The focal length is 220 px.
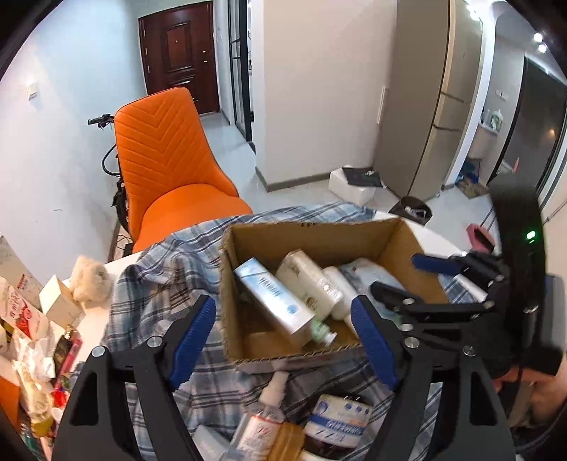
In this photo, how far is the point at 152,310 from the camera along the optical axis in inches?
9.37

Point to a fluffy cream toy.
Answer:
(88, 279)

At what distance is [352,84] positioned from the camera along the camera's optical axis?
1.149 meters

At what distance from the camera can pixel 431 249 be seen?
32.4 cm

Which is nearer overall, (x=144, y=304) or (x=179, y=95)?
(x=144, y=304)

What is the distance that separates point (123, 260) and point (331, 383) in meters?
0.368

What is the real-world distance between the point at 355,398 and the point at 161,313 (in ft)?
0.811

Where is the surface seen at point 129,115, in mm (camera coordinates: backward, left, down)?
(-594, 608, -489)

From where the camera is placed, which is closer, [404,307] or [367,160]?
[404,307]

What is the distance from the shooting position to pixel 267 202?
1.548m

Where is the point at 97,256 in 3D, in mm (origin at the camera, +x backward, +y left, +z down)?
(-965, 1138, 104)

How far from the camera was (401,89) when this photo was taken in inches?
42.72

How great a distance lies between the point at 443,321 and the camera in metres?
0.109

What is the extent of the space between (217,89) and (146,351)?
3.976m

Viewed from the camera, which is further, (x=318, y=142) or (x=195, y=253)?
(x=318, y=142)

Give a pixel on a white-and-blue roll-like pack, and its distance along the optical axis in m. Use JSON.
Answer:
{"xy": [338, 420], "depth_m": 0.131}

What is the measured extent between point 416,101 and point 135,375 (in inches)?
65.47

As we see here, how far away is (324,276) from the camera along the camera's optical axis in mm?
222

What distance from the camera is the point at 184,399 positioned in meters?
0.167
